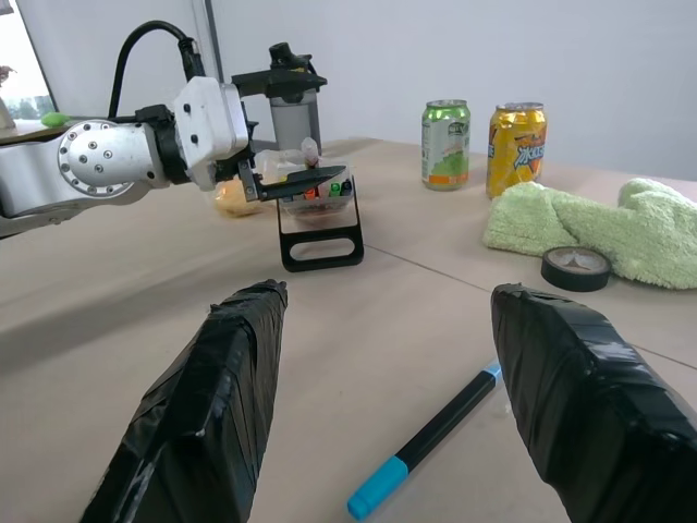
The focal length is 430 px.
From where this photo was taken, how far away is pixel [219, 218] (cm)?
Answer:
53.0 cm
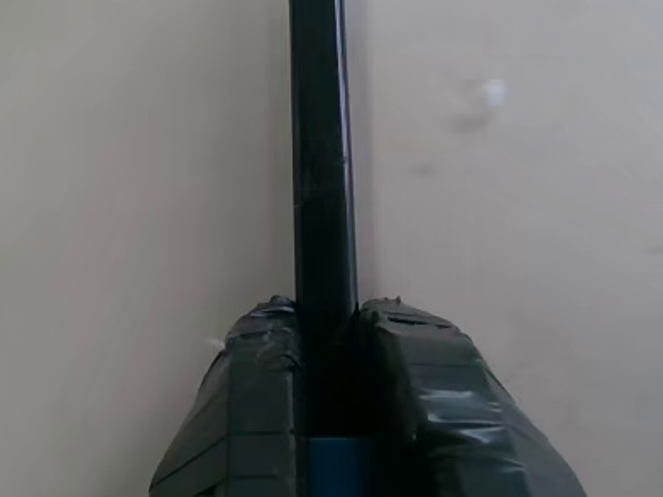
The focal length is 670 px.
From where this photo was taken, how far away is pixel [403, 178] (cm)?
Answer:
11.1 cm
